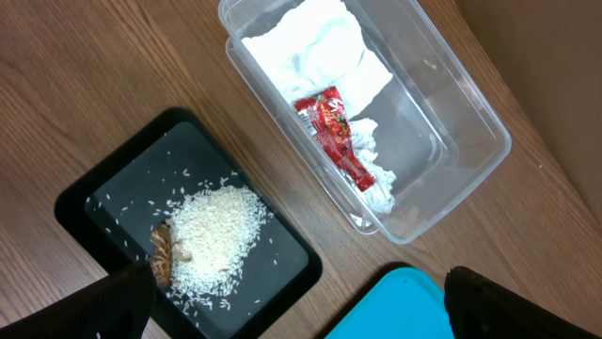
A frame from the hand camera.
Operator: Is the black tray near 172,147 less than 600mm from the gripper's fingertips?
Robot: yes
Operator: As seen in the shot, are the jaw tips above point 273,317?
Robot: yes
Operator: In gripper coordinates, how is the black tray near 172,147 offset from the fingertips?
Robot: left 0.164m, down 0.070m and forward 0.286m
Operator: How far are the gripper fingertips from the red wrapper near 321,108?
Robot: 0.304m
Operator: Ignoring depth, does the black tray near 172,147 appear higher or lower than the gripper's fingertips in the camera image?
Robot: higher
